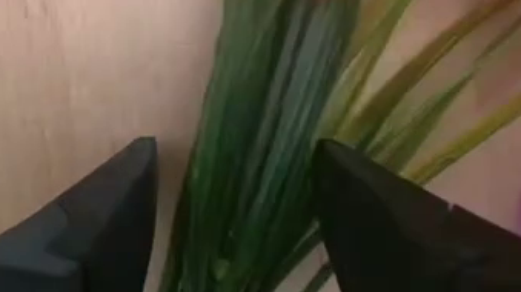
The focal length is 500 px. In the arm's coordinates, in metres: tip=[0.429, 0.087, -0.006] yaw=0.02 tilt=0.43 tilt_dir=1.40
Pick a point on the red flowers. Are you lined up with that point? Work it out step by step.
Red flowers: at (282, 117)
Where the gripper would land: (235, 168)
Gap right in the picture ≈ 0.008 m
Gap up in the picture ≈ 0.011 m
Picture right, in the arm's axes = (cos(yaw), sin(yaw)) = (cos(0.02), sin(0.02)) = (1.000, 0.020)
Picture up, in the arm's axes = (-sin(yaw), cos(yaw)) = (-0.020, 1.000)
Move = gap right × picture right + gap up × picture up = 0.008 × (1.000, 0.020) + 0.011 × (-0.020, 1.000) = (0.008, 0.011) m
Target = tip + move = (0.429, 0.087) + (0.008, 0.011) = (0.437, 0.098) m
Length of the move = √(0.008² + 0.011²) = 0.014 m
Lined up (within 0.02 m)? 0.014 < 0.02, so yes
